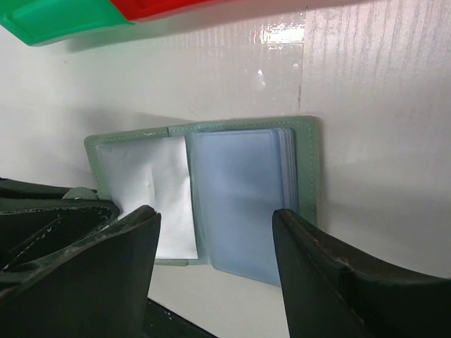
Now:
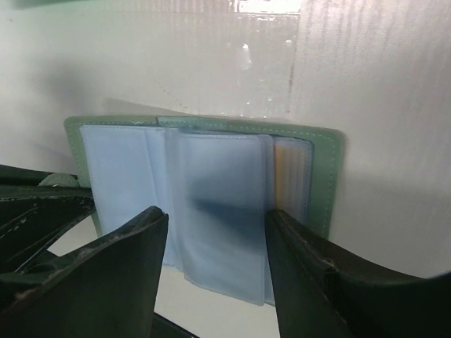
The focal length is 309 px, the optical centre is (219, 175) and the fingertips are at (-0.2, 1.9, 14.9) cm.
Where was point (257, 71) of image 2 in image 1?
[270, 91]
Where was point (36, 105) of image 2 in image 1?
[75, 131]
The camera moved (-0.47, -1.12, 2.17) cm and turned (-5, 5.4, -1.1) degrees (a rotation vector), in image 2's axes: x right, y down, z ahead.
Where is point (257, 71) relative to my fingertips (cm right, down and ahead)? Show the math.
Same point in image 1: (270, 91)
Lens distortion: small
With the camera's turn undone = (270, 91) rotated by (5, -5.4, 1.1) degrees = (243, 63)
Parallax in x = 243 - 257 = -14 px
Pixels from centre = 243 - 219 = 24 px
Depth = (focal length * move right - pixels from centre * move ahead) / parallax = (309 * (-0.47) - 24 * 2.17) / (-14) = (-145.23 - 52.08) / (-14) = -197.31 / (-14) = 14.1 cm
Right of the camera = (x - centre x) * depth / focal length = (257 - 219) * 14.1 / 309 = 1.7 cm
Down from the camera = (y - centre y) * depth / focal length = (71 - 175) * 14.1 / 309 = -4.7 cm
From the fingertips = (right, down, depth) - fingertips = (1.7, -4.7, 14.1) - (-0.2, 1.9, 14.9) = (1.9, -6.6, -0.8) cm
Between the fingers? no
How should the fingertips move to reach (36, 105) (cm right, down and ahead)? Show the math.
Same point in image 1: (75, 131)
Lens distortion: small
With the camera's turn undone = (75, 131) rotated by (5, -5.4, 1.1) degrees = (36, 97)
Parallax in y = 97 - 105 = -8 px, too small to triangulate
Depth ≈ 24.0 cm
Right of the camera ≈ -14.4 cm
Down from the camera ≈ -5.5 cm
From the fingertips = (right, down, depth) - fingertips = (-14.4, -5.5, 24.0) - (-0.2, 1.9, 14.9) = (-14.2, -7.4, 9.1) cm
Between the fingers? no
